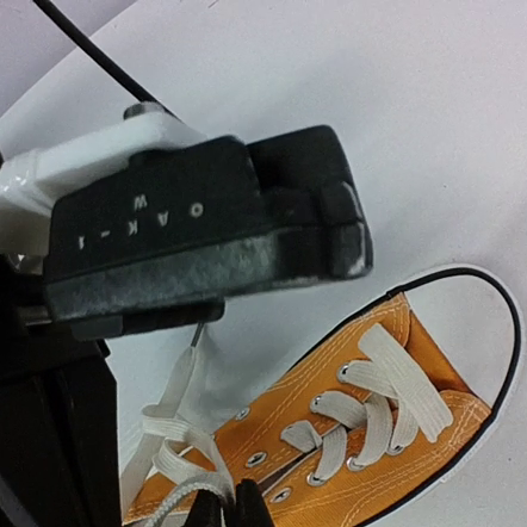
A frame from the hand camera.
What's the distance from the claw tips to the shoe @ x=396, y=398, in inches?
3.1
